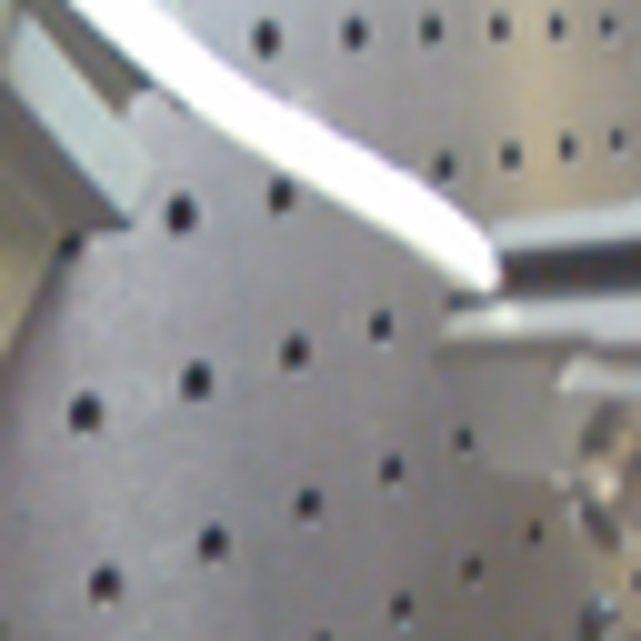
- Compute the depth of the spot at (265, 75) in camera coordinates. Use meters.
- That's 0.209 meters.
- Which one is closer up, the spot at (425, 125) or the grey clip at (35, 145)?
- The nearer one is the grey clip at (35, 145).
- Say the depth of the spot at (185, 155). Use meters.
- Roughly 0.197 meters.
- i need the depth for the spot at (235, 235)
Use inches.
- Roughly 8.0 inches.
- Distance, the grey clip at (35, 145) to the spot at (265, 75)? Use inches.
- About 2.6 inches.
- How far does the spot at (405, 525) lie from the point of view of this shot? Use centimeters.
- Close to 23.4 centimeters.
